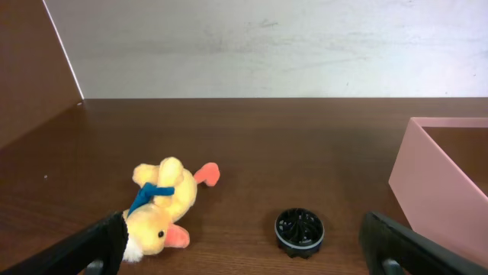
Determine how far the end effector tips are from the yellow plush duck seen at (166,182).
Answer: 202 mm
